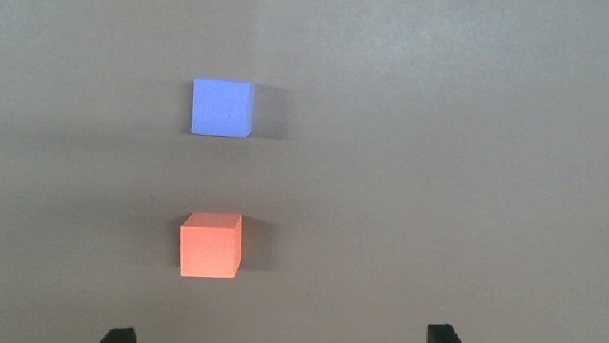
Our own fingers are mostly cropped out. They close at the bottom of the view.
Please find the distance between the orange block @ column 208, row 235 and the gripper's fingertips.
Around 0.411 m to the orange block @ column 208, row 235.
Please find the distance between the blue block @ column 223, row 103 and the gripper's fingertips.
Around 0.392 m to the blue block @ column 223, row 103.
